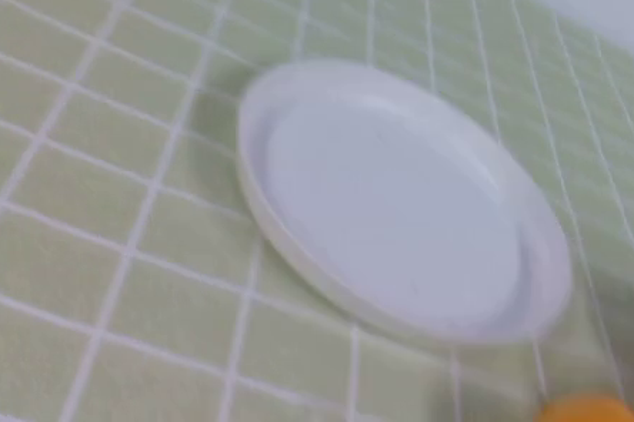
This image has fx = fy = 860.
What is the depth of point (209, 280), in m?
0.33
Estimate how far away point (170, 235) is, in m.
0.34
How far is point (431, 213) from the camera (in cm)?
44.3
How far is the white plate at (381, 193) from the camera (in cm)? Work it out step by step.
Real span ≈ 18.2 cm
Opposite edges: (248, 88), (548, 328)
Span in the image = √((548 − 248)² + (328 − 88)²) = 384 px
Distance from the camera = focal length × real span / span in the image = 860 × 18.2 / 384 = 40.8 cm
